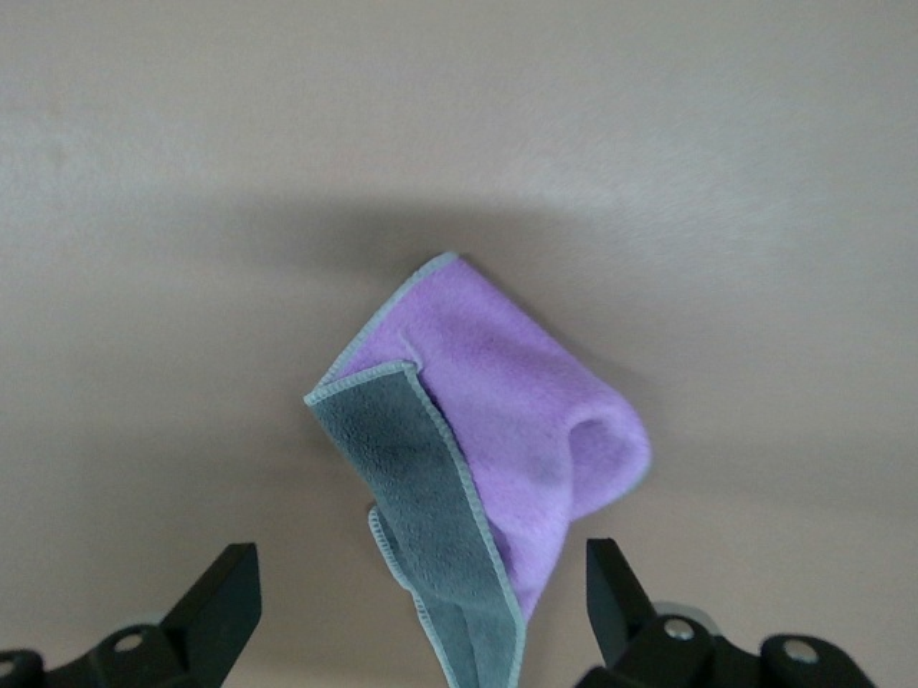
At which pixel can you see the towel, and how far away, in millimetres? (481, 480), 251 mm
